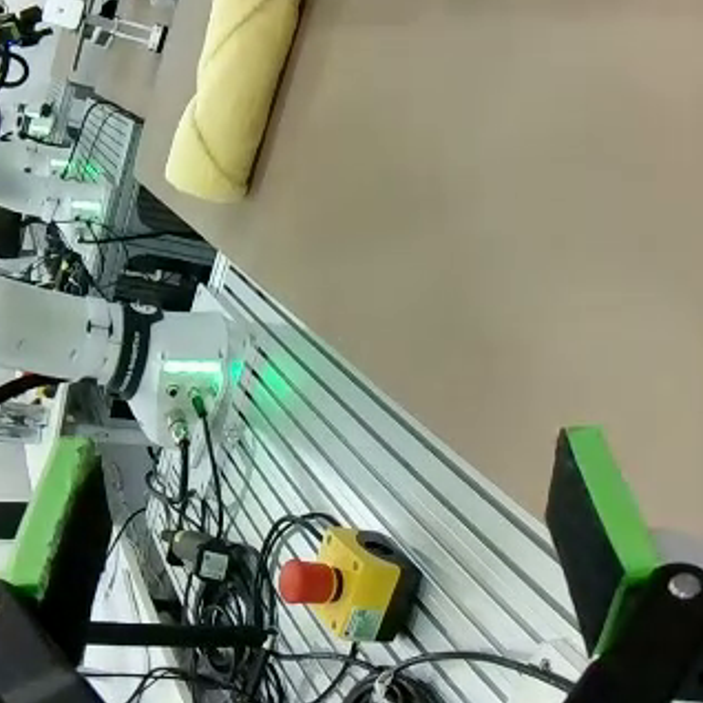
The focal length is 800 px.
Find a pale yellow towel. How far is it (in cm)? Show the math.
Location: (233, 69)
Edge pixels: (198, 68), (277, 88)
Span in pixels = sqrt((277 - 198)^2 + (88 - 68)^2) = 81 px
Real span ≈ 7.3 cm
Depth = focal length * real span / span in pixels = 800 * 7.3 / 81 = 72.1 cm
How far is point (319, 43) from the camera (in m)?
0.662
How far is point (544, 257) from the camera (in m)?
0.378
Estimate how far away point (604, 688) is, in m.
0.078
